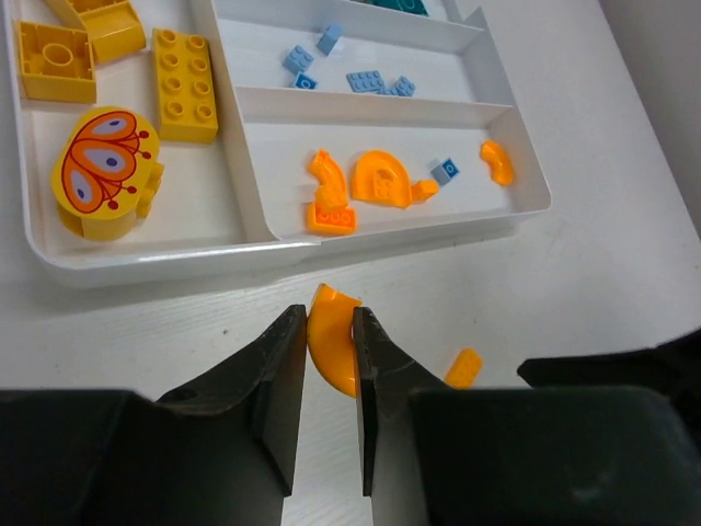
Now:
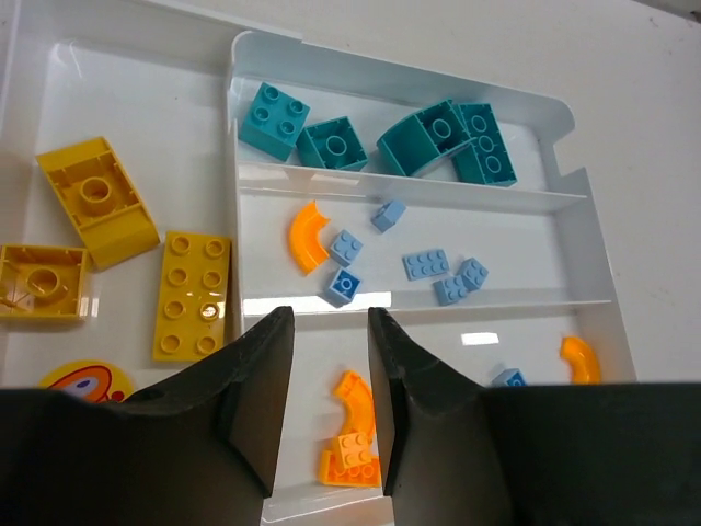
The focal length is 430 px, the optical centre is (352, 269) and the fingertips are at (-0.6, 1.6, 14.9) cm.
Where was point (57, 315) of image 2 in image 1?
[77, 79]
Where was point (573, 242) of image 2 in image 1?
[478, 71]
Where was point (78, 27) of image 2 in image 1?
out of view
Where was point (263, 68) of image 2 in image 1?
out of view
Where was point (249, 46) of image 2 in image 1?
out of view
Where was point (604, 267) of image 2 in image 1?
[504, 81]
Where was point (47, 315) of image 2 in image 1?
[68, 78]
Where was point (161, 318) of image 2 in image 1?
[163, 91]
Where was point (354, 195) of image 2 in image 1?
[299, 22]
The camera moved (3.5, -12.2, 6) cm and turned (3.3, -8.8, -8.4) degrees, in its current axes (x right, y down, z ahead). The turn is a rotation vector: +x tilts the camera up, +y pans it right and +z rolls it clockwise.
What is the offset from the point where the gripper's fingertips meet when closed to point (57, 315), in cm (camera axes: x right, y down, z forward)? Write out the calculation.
Match in image 1: (77, 79)
Lens distortion: small
Corrected for the turn = (77, 79) rotated by (-3.3, 8.8, 8.4) degrees = (192, 91)
Shift in y = 91 - 315 = -224 px
Pixels from centre = 91 - 269 = -178 px
Depth = (focal length × move down - pixels from centre × move ahead) / shift = (430 × (-12.2) - (-178) × 6) / (-224) = (-5246 - (-1068)) / (-224) = -4178 / (-224) = 18.7 cm
Right of the camera ≈ -13.0 cm
Down from the camera ≈ 2.0 cm
Offset = (right, down, depth) - fingertips = (-13.0, 2.0, 18.7) - (-0.6, 1.6, 14.9) = (-12.4, 0.4, 3.8) cm
Would the fingertips close on that exact spot? no
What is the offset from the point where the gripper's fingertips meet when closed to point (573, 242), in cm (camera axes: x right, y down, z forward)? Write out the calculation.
Match in image 1: (478, 71)
Lens distortion: small
Corrected for the turn = (478, 71) rotated by (-3.3, 8.8, 8.4) degrees = (577, 115)
Shift in y = 115 - 242 = -127 px
Pixels from centre = 115 - 269 = -154 px
Depth = (focal length × move down - pixels from centre × move ahead) / shift = (430 × (-12.2) - (-154) × 6) / (-127) = (-5246 - (-924)) / (-127) = -4322 / (-127) = 34.0 cm
Right of the camera ≈ 17.6 cm
Down from the camera ≈ -2.1 cm
Offset = (right, down, depth) - fingertips = (17.6, -2.1, 34.0) - (-0.6, 1.6, 14.9) = (18.2, -3.7, 19.1) cm
Would the fingertips close on that exact spot? no
